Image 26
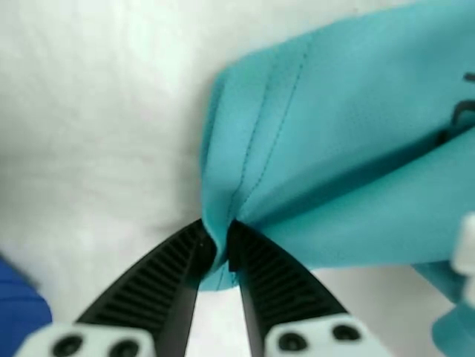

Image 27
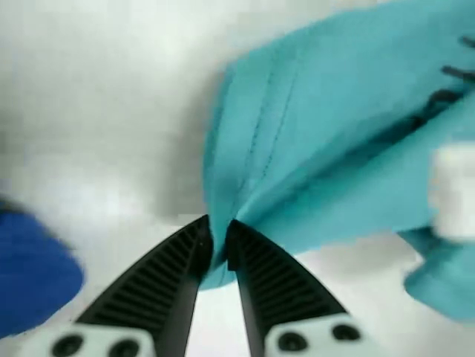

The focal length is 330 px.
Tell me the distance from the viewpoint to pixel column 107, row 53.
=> 10 cm.
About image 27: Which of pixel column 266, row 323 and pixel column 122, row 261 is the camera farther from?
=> Pixel column 122, row 261.
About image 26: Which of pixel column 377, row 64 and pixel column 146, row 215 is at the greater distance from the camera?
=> Pixel column 146, row 215.
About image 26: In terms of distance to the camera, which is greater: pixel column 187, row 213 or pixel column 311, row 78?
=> Pixel column 187, row 213.
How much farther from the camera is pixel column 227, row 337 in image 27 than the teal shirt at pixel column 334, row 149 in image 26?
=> 8 cm.
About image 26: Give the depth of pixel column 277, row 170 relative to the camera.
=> 10 cm.
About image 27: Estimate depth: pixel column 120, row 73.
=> 11 cm.
